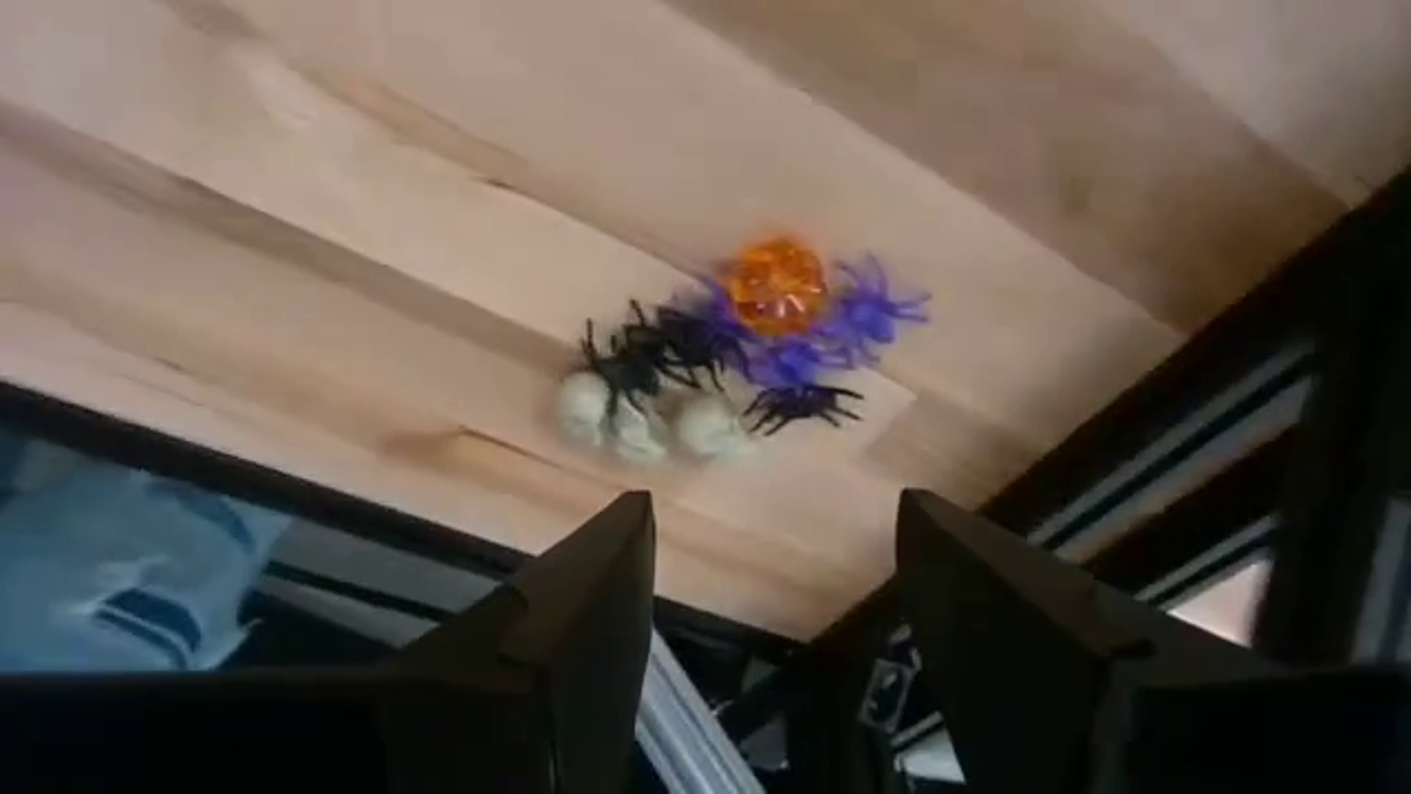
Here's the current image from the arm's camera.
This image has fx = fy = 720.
estimated width of the small orange trinket:
23 millimetres
the purple spider @ 860,327 z distance from camera:
182 millimetres
the small orange trinket z distance from camera:
171 millimetres
